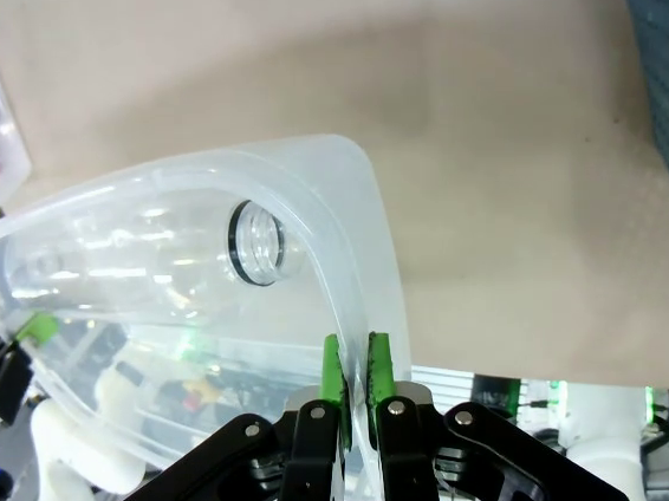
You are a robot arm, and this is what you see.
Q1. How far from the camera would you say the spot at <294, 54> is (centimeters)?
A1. Around 29.6 cm

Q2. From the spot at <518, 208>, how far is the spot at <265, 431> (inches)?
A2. Around 10.7 in

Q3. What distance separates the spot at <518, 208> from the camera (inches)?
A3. Around 12.1 in

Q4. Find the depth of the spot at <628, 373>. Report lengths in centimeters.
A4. Around 36.1 cm

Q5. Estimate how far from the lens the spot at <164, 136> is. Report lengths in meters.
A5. Around 0.386 m

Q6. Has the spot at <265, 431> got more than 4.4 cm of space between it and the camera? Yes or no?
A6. Yes

